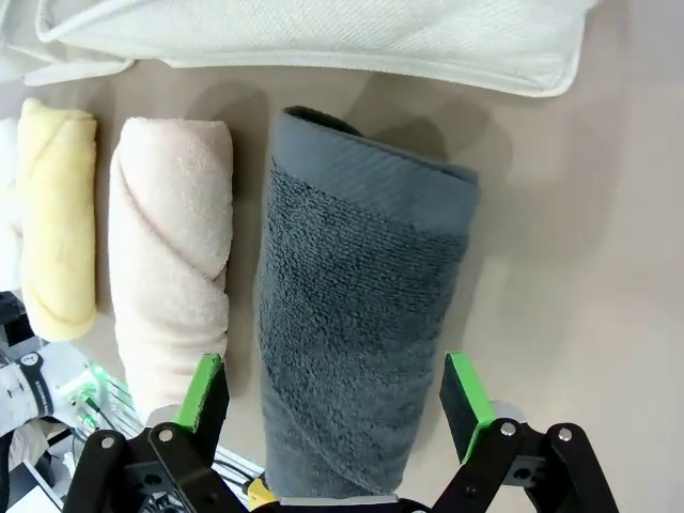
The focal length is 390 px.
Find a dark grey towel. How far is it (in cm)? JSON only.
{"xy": [353, 267], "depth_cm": 14.3}
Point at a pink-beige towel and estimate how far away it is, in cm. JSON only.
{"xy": [172, 278], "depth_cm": 20.7}
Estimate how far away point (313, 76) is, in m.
0.206
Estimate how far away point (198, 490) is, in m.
0.074
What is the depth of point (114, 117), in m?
0.280
